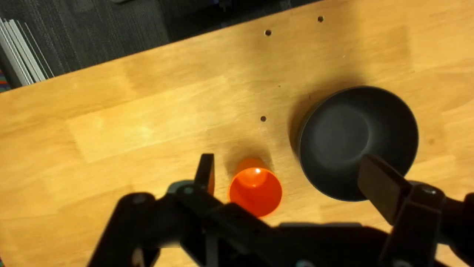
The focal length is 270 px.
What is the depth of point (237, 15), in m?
1.164
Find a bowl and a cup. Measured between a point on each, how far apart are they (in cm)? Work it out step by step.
Bowl: at (341, 134), depth ≈ 45.4 cm
Cup: at (255, 190), depth ≈ 46.9 cm
Offset across the image ≈ 17.2 cm
Depth offset = 46.9 - 45.4 = 1.5 cm
Total distance = sqrt(offset across the image^2 + depth offset^2) = sqrt(17.2^2 + 1.5^2) = 17.3 cm
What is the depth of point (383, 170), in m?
0.137
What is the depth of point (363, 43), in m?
0.427
